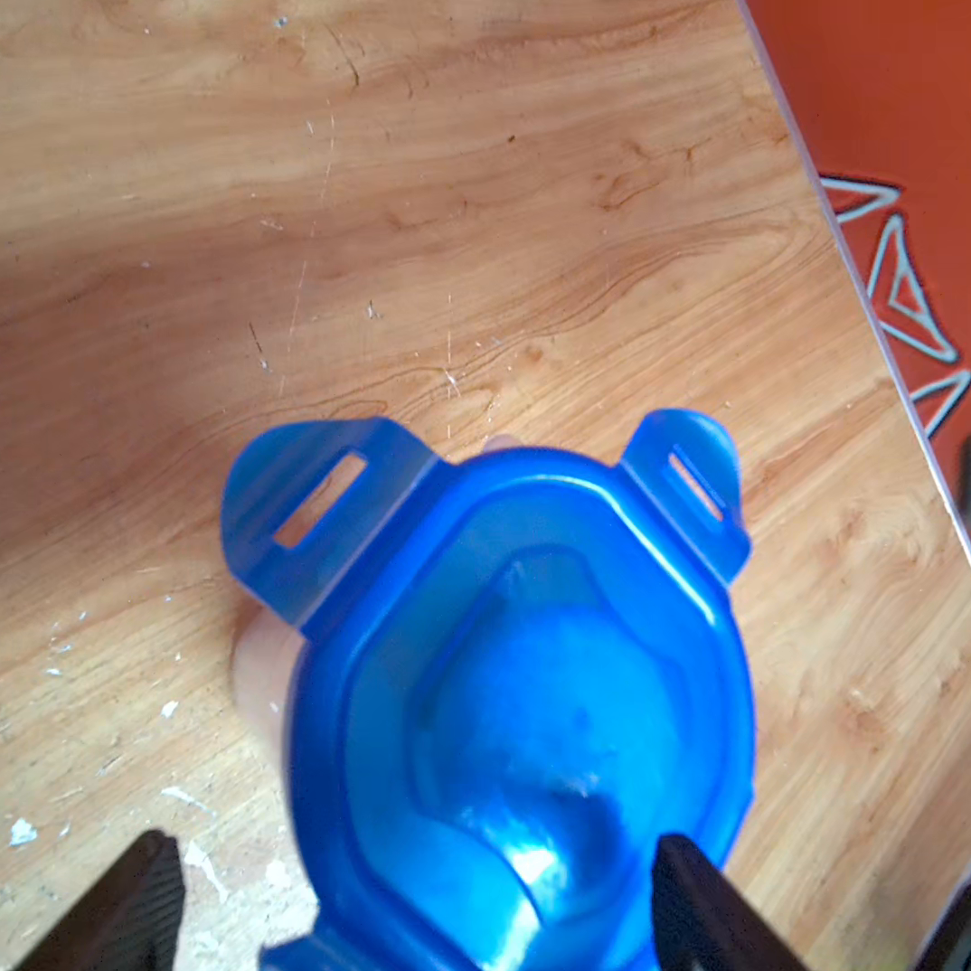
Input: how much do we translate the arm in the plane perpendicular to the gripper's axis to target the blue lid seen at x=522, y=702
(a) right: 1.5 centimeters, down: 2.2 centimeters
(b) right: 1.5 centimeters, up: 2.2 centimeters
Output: (b)
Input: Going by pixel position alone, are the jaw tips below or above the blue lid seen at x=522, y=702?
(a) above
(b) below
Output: (b)
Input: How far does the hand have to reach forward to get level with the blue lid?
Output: 1.0 centimeters.
